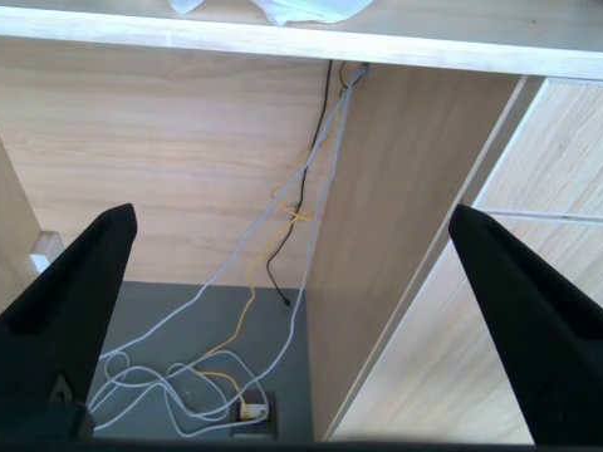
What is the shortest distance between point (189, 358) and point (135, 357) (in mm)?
142

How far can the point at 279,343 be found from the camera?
1.134m

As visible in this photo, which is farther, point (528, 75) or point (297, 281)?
point (297, 281)

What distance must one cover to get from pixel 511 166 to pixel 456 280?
0.498 feet

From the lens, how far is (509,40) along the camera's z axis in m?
0.276

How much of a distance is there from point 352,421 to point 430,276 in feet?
1.420

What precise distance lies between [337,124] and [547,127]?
555 mm

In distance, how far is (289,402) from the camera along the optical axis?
3.421 feet

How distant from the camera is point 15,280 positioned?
93.1 centimetres

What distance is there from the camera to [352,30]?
256 mm

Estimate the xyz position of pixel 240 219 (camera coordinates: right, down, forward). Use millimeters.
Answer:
(-153, -16, 1052)

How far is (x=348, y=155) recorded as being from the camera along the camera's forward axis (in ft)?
2.661

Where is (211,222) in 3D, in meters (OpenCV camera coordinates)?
(-0.229, -0.007, 1.056)

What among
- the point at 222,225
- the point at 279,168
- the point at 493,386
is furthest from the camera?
the point at 222,225

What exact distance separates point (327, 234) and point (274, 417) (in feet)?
1.536

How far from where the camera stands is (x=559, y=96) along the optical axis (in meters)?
0.296

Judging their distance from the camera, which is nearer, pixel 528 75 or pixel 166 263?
pixel 528 75

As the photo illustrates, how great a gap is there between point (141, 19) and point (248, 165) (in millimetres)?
696

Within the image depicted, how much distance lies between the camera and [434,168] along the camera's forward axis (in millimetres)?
449

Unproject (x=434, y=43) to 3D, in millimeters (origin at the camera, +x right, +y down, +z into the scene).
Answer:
(80, -111, 263)

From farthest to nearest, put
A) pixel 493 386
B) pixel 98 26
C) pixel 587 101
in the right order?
pixel 493 386
pixel 587 101
pixel 98 26

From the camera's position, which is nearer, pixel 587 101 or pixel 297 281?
pixel 587 101

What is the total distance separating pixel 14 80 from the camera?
772mm
